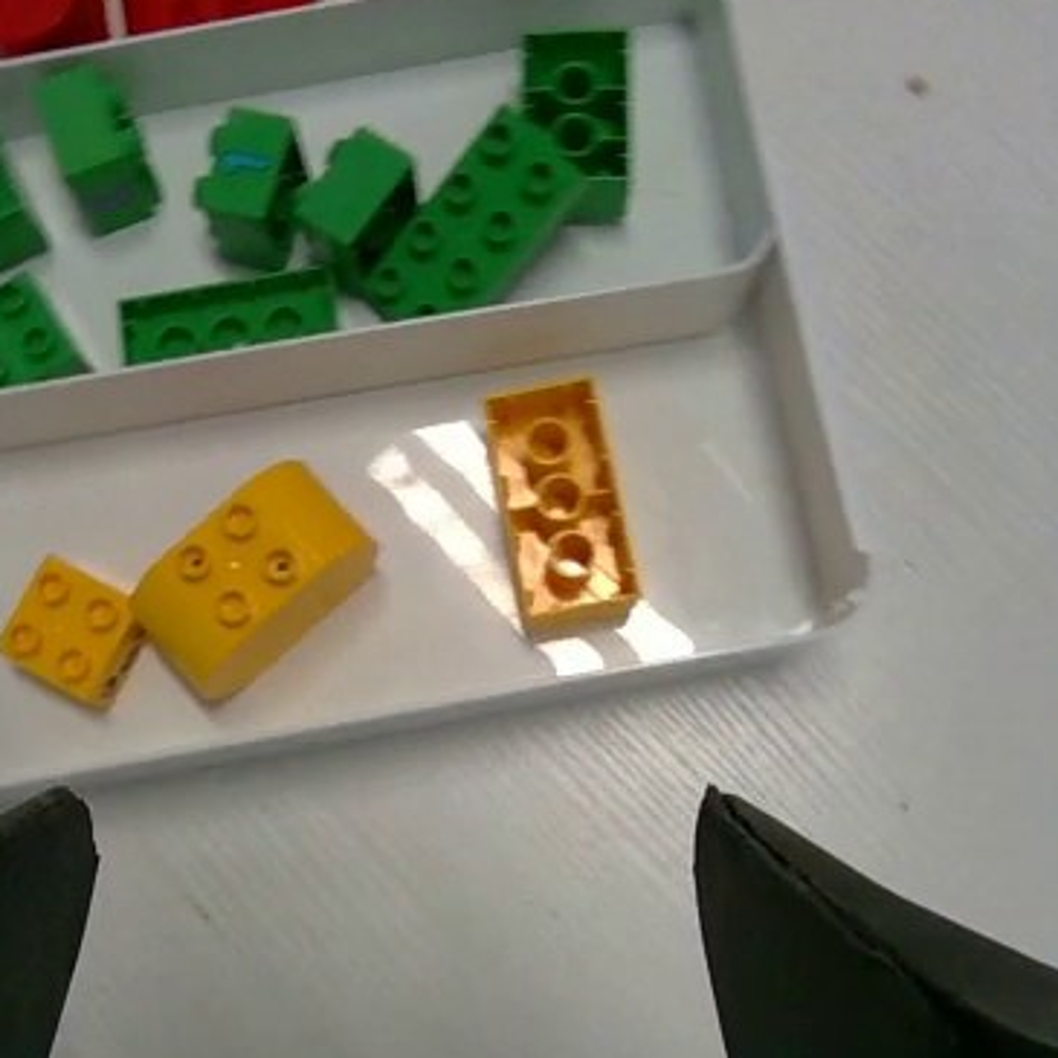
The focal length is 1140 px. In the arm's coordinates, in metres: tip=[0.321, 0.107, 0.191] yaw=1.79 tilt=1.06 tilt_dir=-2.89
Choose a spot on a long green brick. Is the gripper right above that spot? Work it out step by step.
Long green brick: at (508, 195)
Going straight down, the gripper lands at: (453, 858)
Offset right in the picture ≈ 0.016 m
Offset up in the picture ≈ 0.179 m
Picture right, in the arm's axes = (cos(yaw), sin(yaw)) = (cos(1.79), sin(1.79)) = (-0.217, 0.976)
Picture up, in the arm's axes = (-sin(yaw), cos(yaw)) = (-0.976, -0.217)
Move = offset right × picture right + offset up × picture up = 0.016 × (-0.217, 0.976) + 0.179 × (-0.976, -0.217) = (-0.178, -0.023) m
Goal = tip + move = (0.321, 0.107) + (-0.178, -0.023) = (0.143, 0.084) m
Distance to move = √((-0.178)² + (-0.023)²) = 0.179 m
Lined up (within 0.02 m)? 0.179 ≥ 0.02, so no
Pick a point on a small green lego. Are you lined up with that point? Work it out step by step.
Small green lego: at (7, 334)
Going straight down, the gripper lands at: (453, 858)
Offset right in the picture ≈ -0.128 m
Offset up in the picture ≈ 0.146 m
Picture right, in the arm's axes = (cos(yaw), sin(yaw)) = (cos(1.79), sin(1.79)) = (-0.217, 0.976)
Picture up, in the arm's axes = (-sin(yaw), cos(yaw)) = (-0.976, -0.217)
Move = offset right × picture right + offset up × picture up = -0.128 × (-0.217, 0.976) + 0.146 × (-0.976, -0.217) = (-0.115, -0.157) m
Goal = tip + move = (0.321, 0.107) + (-0.115, -0.157) = (0.206, -0.050) m
Distance to move = √((-0.115)² + (-0.157)²) = 0.195 m
Lined up (within 0.02 m)? 0.195 ≥ 0.02, so no
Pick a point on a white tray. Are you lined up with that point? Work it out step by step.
White tray: at (418, 68)
Going straight down, the gripper lands at: (453, 858)
Offset right in the picture ≈ -0.012 m
Offset up in the picture ≈ 0.240 m
Picture right, in the arm's axes = (cos(yaw), sin(yaw)) = (cos(1.79), sin(1.79)) = (-0.217, 0.976)
Picture up, in the arm's axes = (-sin(yaw), cos(yaw)) = (-0.976, -0.217)
Move = offset right × picture right + offset up × picture up = -0.012 × (-0.217, 0.976) + 0.240 × (-0.976, -0.217) = (-0.232, -0.064) m
Goal = tip + move = (0.321, 0.107) + (-0.232, -0.064) = (0.089, 0.043) m
Distance to move = √((-0.232)² + (-0.064)²) = 0.241 m
Lined up (within 0.02 m)? 0.241 ≥ 0.02, so no
